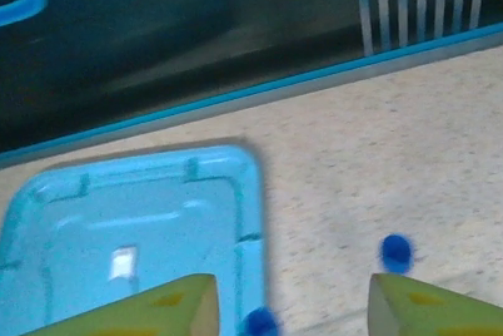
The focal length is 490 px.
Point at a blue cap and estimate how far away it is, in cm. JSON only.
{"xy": [397, 248], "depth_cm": 22.0}
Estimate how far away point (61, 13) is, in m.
0.411
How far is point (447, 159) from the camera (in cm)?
41.4
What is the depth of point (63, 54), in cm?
44.7
